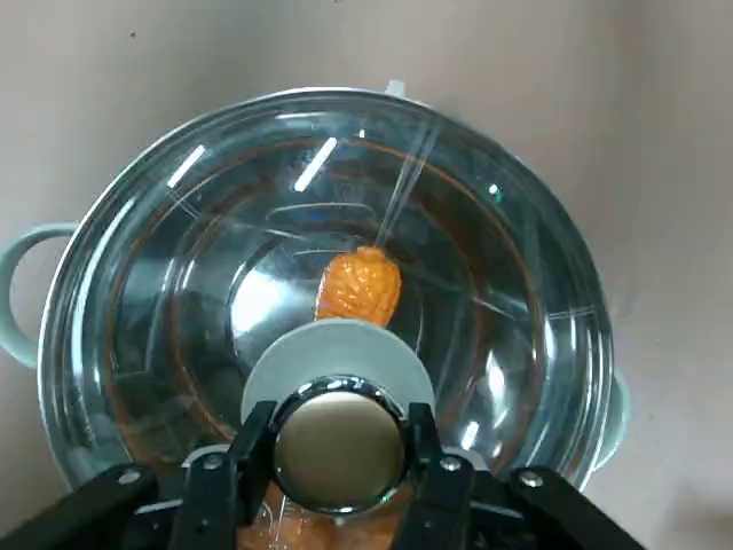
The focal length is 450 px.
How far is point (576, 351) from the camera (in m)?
0.203
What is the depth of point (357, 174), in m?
0.220
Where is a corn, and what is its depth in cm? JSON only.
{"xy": [359, 287], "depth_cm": 23.7}
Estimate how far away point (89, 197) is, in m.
0.306
